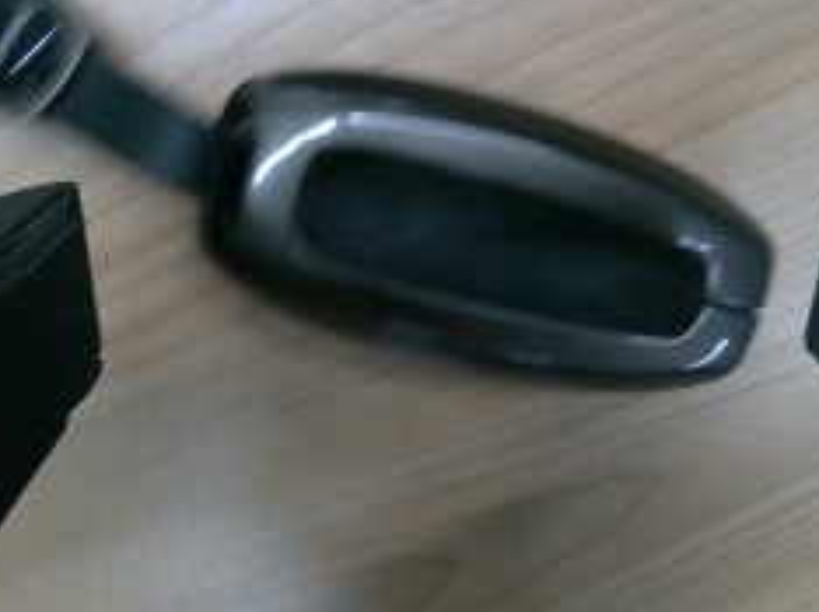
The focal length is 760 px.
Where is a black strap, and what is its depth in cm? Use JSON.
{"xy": [120, 113], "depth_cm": 10.8}
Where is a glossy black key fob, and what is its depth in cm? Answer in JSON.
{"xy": [460, 225], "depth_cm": 11.6}
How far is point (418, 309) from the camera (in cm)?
11.6
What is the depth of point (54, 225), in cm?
8.4
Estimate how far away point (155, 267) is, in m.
0.128
